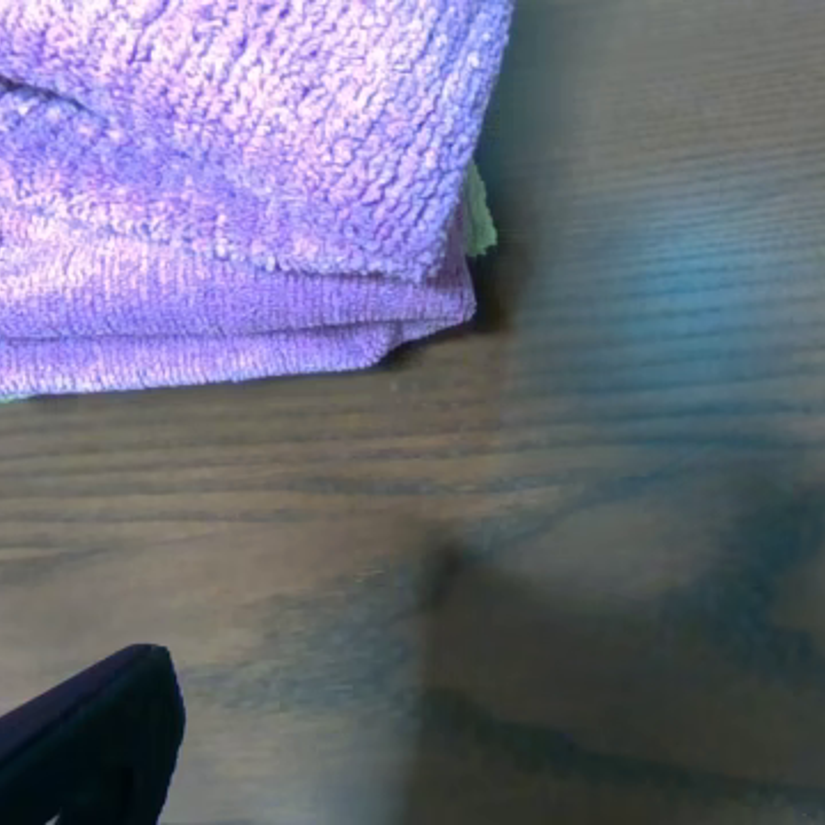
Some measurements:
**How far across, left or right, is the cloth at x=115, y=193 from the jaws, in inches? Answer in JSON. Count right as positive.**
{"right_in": -2.8}

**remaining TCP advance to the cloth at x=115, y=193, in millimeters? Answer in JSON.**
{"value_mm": 68}

